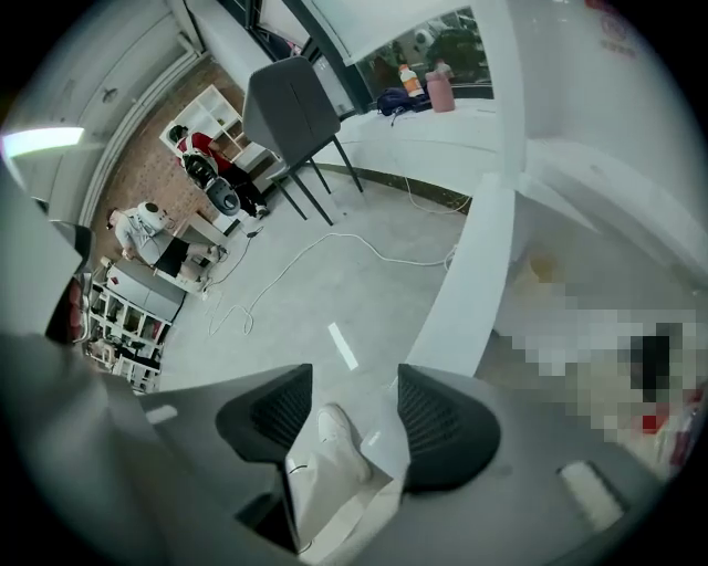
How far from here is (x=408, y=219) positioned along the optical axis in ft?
2.42

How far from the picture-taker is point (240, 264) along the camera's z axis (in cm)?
151.2

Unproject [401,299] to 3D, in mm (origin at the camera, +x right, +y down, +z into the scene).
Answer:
(170, 57, 564)

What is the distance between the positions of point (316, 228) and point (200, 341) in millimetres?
1510

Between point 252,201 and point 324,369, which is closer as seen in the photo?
point 324,369

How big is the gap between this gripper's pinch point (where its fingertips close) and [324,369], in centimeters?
52.8

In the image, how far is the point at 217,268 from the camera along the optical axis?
6.506ft

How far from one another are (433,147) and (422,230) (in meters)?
0.33

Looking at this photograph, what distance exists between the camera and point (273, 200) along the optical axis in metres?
2.20

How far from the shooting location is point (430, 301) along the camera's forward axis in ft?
1.66

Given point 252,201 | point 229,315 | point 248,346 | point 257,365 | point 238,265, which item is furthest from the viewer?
point 252,201

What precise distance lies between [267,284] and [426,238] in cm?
97.9

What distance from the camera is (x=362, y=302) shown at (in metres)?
0.63

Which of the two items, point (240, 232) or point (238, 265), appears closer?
point (238, 265)

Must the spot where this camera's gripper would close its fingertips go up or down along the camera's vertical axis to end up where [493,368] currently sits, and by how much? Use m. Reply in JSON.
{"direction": "down", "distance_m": 0.167}

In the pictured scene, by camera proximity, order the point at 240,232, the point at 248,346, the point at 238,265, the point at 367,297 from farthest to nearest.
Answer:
the point at 240,232 > the point at 238,265 > the point at 248,346 > the point at 367,297

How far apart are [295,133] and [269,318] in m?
0.93

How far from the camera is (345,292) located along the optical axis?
0.69m

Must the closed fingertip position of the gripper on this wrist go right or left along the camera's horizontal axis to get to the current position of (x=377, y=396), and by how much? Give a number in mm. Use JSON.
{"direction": "right", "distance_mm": 83}

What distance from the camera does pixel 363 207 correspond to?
37.99 inches

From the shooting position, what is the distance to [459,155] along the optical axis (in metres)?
0.41

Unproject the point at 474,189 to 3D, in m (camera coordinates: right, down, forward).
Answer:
(0.429, -0.329, 0.465)

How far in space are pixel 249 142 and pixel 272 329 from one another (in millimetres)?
2902

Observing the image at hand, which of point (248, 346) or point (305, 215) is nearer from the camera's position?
point (248, 346)

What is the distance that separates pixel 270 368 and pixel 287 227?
1141 millimetres

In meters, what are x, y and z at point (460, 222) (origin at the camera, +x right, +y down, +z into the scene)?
(0.443, -0.245, 0.590)

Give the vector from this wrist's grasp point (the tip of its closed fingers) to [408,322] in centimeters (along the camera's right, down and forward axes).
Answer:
(18.8, 7.3, 40.2)
